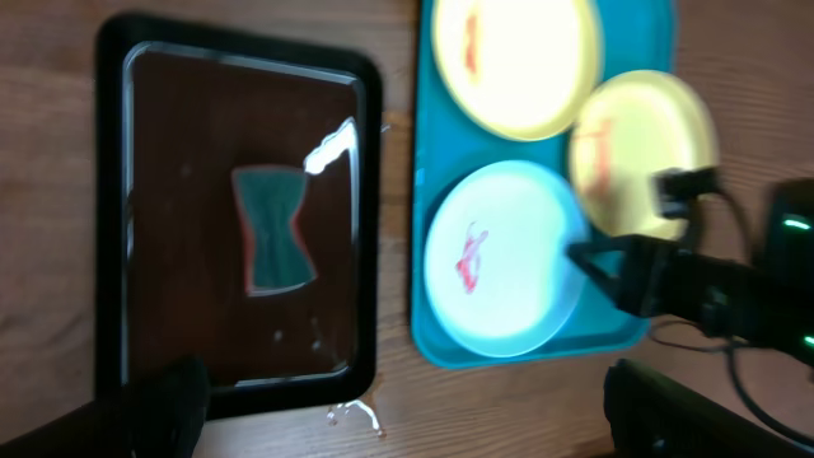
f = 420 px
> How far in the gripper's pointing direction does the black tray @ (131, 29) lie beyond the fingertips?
23.6 centimetres
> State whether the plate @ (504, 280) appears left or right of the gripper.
right
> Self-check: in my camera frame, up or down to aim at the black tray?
up
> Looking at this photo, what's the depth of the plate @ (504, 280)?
40.9 centimetres
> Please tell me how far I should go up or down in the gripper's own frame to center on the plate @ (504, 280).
down: 15.3 centimetres
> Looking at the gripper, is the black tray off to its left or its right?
left
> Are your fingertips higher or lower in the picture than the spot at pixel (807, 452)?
higher
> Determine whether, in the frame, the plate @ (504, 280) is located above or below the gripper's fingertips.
above
